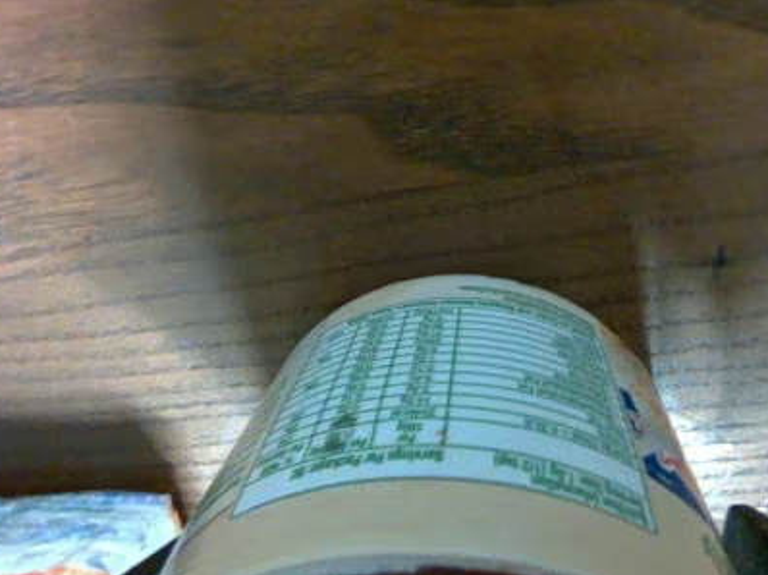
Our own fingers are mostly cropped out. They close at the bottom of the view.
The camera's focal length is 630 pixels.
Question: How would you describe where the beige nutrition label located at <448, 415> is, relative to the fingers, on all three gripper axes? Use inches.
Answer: left by 0.0 inches, then up by 1.5 inches, then back by 0.6 inches

